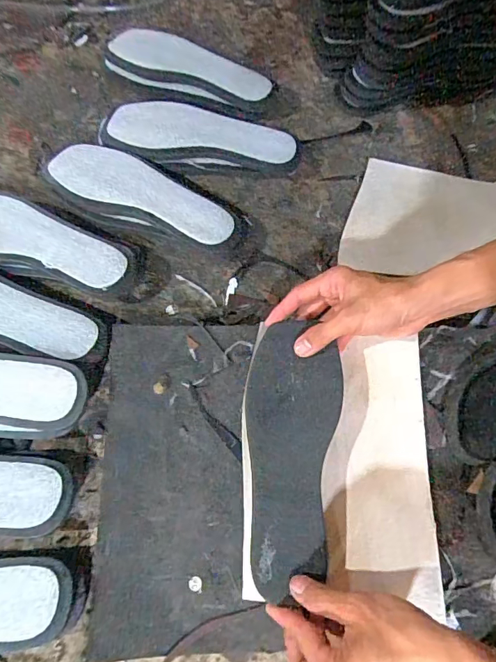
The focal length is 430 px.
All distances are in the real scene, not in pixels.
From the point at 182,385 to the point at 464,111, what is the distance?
567 millimetres

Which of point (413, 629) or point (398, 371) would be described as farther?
point (398, 371)

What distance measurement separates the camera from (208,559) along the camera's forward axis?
1.289ft

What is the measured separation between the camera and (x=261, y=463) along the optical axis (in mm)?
400

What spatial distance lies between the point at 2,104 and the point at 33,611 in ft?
1.995

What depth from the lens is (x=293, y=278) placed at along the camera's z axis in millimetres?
508

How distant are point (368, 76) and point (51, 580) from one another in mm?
665

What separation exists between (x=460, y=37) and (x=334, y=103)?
16.7 centimetres

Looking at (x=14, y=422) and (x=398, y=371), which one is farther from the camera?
(x=398, y=371)

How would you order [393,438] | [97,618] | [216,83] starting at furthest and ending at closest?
[216,83], [393,438], [97,618]

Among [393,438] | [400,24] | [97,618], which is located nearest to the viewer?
[97,618]

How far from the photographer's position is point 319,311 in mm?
451

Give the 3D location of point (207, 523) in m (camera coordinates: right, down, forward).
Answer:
(-0.038, 0.179, 0.403)

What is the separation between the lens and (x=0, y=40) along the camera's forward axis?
62.6cm

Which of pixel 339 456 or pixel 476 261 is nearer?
pixel 476 261

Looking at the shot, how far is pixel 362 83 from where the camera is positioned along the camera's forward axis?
0.577m

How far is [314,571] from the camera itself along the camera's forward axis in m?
0.366

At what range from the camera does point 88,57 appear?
1.978 feet

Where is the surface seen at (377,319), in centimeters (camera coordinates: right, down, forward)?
(11.7, -1.1, 39.0)

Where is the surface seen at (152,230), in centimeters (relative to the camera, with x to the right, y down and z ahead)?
(-11.3, -11.9, 50.4)

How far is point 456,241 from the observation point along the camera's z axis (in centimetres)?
51.6

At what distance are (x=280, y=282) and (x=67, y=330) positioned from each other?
0.238m

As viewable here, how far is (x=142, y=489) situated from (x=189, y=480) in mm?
44
